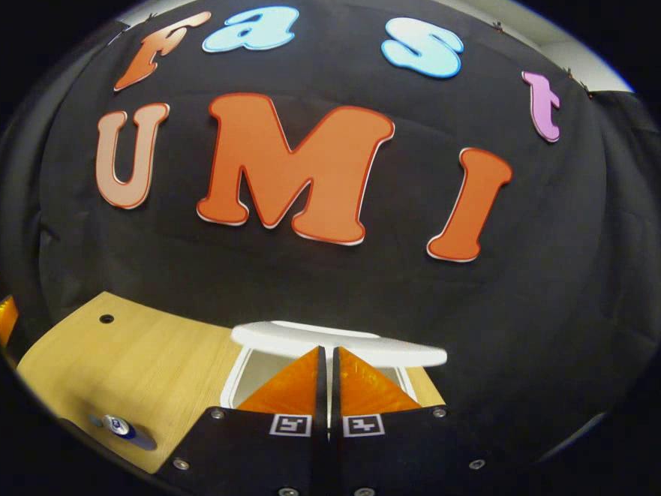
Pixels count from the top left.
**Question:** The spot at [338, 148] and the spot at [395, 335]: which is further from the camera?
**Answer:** The spot at [395, 335].

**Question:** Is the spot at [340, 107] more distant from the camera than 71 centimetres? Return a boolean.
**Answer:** False

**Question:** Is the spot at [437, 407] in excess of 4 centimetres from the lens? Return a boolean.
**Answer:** True

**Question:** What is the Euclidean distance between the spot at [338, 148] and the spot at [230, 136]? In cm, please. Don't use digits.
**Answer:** Twenty-three centimetres.

